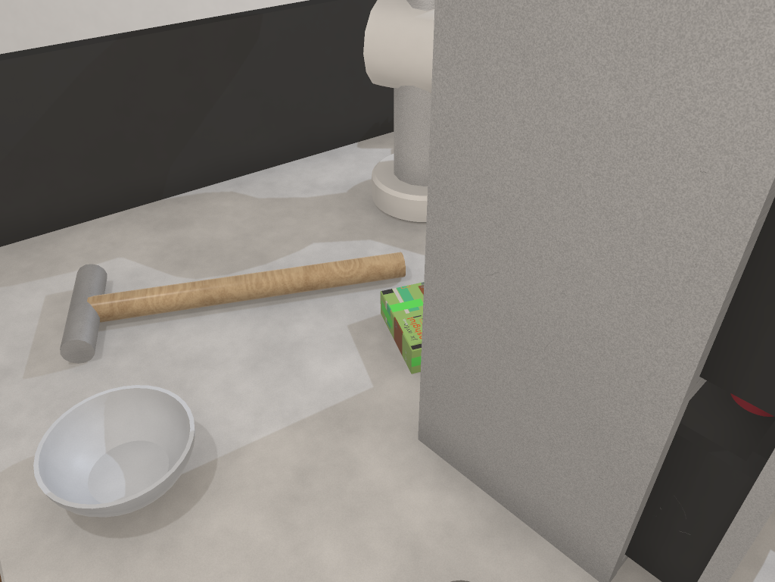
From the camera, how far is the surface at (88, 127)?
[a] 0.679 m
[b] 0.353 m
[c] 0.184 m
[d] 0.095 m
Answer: a
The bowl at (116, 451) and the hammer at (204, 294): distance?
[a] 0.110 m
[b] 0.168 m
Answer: b
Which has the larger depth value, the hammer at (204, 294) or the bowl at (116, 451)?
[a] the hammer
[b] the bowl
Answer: a
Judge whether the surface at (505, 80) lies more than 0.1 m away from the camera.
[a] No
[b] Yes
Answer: b
